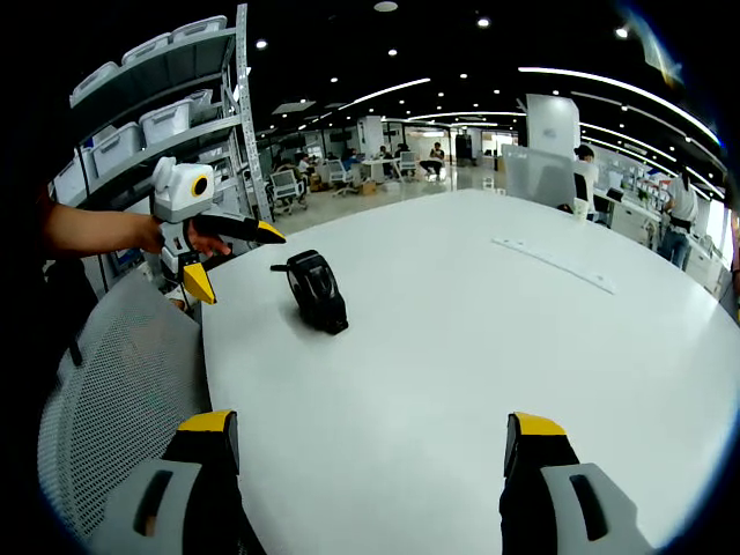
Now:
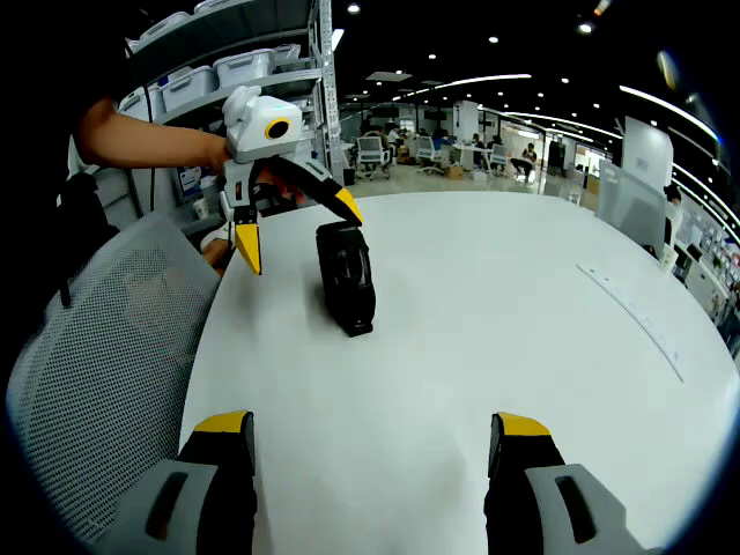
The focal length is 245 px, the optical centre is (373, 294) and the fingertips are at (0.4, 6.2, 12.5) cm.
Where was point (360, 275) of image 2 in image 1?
[330, 288]
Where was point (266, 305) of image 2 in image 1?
[257, 332]
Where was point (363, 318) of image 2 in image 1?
[340, 319]
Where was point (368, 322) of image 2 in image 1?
[344, 320]
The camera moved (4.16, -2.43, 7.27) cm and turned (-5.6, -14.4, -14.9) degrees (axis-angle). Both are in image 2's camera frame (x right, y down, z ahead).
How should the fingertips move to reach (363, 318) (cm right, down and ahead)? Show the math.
Same point in image 1: (340, 319)
Lens distortion: small
Without the rotation = (340, 319) rotated by (5.6, 14.4, 14.9) degrees = (399, 294)
Disparity in x = 399 - 363 = 36 px
Pixels from centre = 399 - 373 = 26 px
Depth = (focal length · move right - pixels from centre · move ahead) / disparity = (245 · 4.16 - 26 · 7.27) / 36 = (1019.2 - 189.02) / 36 = 830.18 / 36 = 23.1 cm
Right of the camera = (x - centre x) · depth / focal length = (363 - 373) · 23.1 / 245 = -0.9 cm
Down from the camera = (y - centre y) · depth / focal length = (318 - 294) · 23.1 / 245 = 2.3 cm
From the fingertips = (right, down, depth) - fingertips = (-0.9, 2.3, 23.1) - (0.4, 6.2, 12.5) = (-1.3, -3.9, 10.6) cm
Between the fingers? no
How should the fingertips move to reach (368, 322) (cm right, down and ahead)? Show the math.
Same point in image 1: (344, 320)
Lens distortion: small
Without the rotation = (344, 320) rotated by (5.6, 14.4, 14.9) degrees = (403, 296)
Disparity in x = 403 - 368 = 35 px
Pixels from centre = 403 - 373 = 30 px
Depth = (focal length · move right - pixels from centre · move ahead) / disparity = (245 · 4.16 - 30 · 7.27) / 35 = (1019.2 - 218.1) / 35 = 801.1 / 35 = 22.9 cm
Right of the camera = (x - centre x) · depth / focal length = (368 - 373) · 22.9 / 245 = -0.5 cm
Down from the camera = (y - centre y) · depth / focal length = (322 - 294) · 22.9 / 245 = 2.6 cm
From the fingertips = (right, down, depth) - fingertips = (-0.5, 2.6, 22.9) - (0.4, 6.2, 12.5) = (-0.9, -3.6, 10.4) cm
Between the fingers? no
